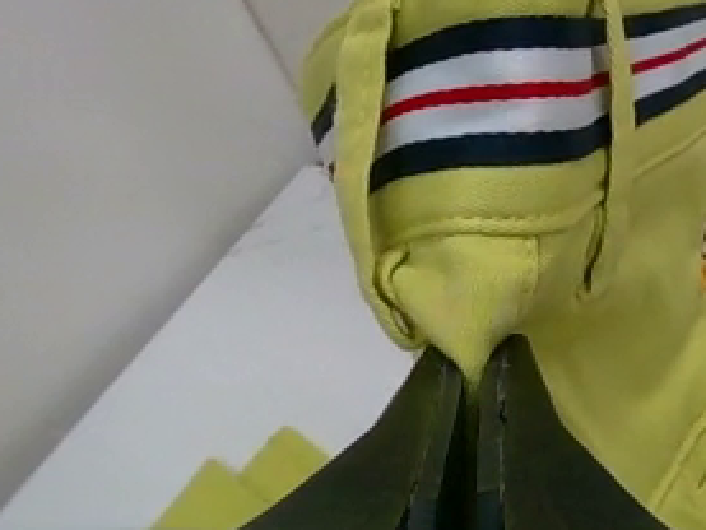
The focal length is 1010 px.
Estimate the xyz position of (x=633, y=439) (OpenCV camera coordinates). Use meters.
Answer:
(0.047, 0.030, 0.167)

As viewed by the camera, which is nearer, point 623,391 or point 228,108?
point 623,391

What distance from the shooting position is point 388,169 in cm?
14.1

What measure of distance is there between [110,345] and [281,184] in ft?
0.73

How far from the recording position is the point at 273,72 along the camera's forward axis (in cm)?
97.2

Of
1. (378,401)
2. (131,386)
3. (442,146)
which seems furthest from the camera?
(131,386)

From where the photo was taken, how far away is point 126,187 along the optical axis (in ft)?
2.93

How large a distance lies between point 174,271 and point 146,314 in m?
0.05

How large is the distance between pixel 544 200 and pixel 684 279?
5.5cm

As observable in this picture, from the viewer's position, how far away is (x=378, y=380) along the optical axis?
784mm

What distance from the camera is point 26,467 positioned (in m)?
0.90

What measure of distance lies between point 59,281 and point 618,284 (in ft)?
2.51

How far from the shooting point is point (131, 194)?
89.9 centimetres

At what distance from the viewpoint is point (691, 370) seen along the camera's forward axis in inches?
7.05

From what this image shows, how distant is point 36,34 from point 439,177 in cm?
73.0

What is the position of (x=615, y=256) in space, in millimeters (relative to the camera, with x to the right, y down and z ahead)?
(40, -1, 149)

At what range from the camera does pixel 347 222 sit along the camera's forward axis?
14.3cm

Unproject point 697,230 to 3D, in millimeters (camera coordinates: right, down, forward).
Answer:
(63, -6, 179)

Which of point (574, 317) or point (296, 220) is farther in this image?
point (296, 220)

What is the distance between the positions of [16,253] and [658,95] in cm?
74.7

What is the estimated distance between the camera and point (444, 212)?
136 mm

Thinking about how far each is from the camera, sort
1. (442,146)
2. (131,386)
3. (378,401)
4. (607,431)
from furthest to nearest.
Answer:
(131,386), (378,401), (607,431), (442,146)
